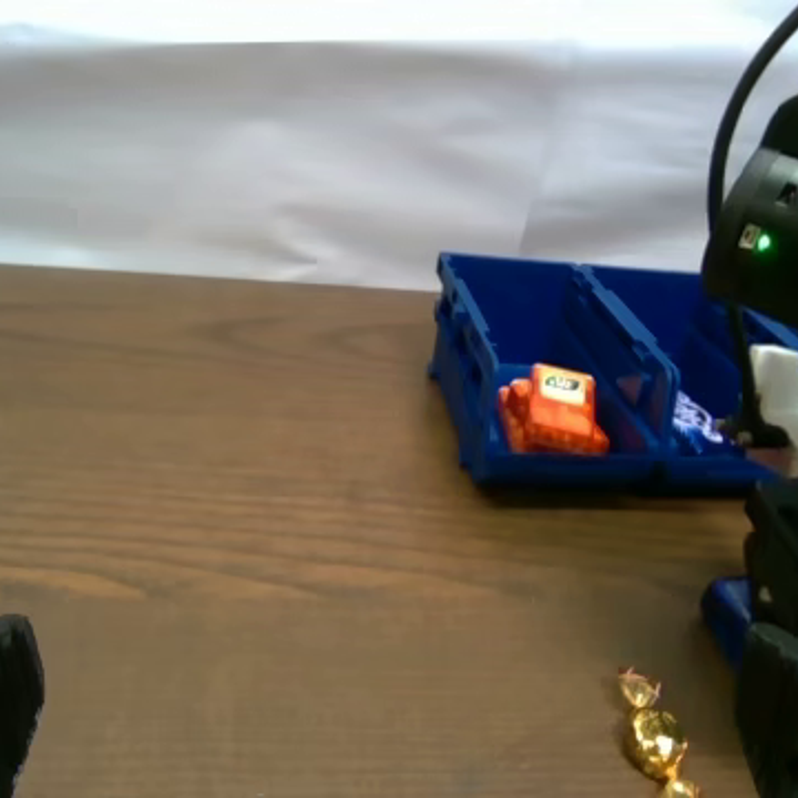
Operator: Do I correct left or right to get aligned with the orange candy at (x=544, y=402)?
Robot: Right
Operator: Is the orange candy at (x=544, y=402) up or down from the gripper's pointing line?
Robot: Down
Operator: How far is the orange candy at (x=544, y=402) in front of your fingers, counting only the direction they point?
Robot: Around 0.29 metres
